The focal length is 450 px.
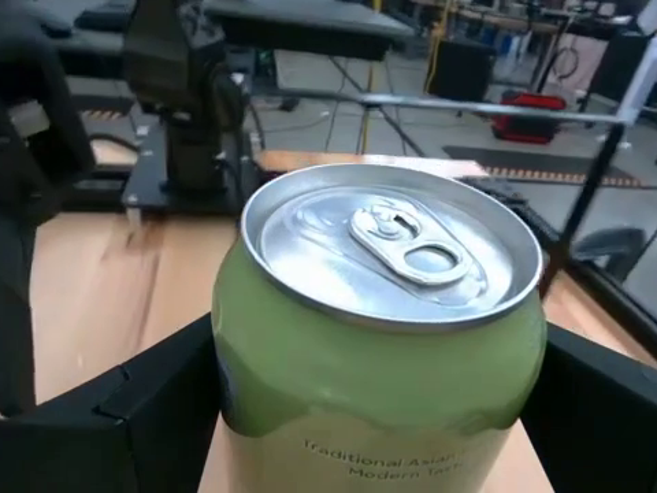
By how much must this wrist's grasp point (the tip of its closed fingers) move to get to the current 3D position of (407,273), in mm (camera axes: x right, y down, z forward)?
(2, -15, -37)

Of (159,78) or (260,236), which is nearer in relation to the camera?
(260,236)

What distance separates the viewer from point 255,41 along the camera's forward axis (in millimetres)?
763

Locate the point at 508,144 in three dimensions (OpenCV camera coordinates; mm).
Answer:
(1463, -830, 3601)

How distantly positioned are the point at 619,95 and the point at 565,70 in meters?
0.56

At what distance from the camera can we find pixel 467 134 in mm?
3665

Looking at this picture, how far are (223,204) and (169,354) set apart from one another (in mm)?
360

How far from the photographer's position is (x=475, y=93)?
167.36 inches

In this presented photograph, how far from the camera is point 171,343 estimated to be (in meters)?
0.08

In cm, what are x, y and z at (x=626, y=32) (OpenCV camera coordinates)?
(258.7, -186.2, 383.0)

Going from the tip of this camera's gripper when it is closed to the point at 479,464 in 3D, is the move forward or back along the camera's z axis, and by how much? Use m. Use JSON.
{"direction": "back", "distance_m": 0.033}

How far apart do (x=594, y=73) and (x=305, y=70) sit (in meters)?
2.60

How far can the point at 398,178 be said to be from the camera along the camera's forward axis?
0.315 ft

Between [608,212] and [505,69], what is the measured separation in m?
2.52

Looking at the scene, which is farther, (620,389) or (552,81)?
(552,81)

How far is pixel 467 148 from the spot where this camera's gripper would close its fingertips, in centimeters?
352.9

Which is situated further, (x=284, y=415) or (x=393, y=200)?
(x=393, y=200)

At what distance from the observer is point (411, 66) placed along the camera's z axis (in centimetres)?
495.5

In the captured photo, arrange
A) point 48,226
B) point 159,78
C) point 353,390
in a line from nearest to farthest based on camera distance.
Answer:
point 353,390 < point 159,78 < point 48,226

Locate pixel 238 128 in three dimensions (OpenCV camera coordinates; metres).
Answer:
(-0.084, -0.111, 0.414)

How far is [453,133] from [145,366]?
3844 mm

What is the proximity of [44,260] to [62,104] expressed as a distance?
26.3 cm

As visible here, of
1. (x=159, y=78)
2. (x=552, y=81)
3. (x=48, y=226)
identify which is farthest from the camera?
(x=552, y=81)

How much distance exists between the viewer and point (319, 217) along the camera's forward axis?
85 millimetres

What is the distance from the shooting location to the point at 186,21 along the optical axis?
34.0 centimetres

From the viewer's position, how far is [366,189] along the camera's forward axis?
94 millimetres

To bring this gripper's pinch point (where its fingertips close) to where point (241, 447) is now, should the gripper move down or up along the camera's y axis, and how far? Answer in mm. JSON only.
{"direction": "down", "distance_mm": 18}
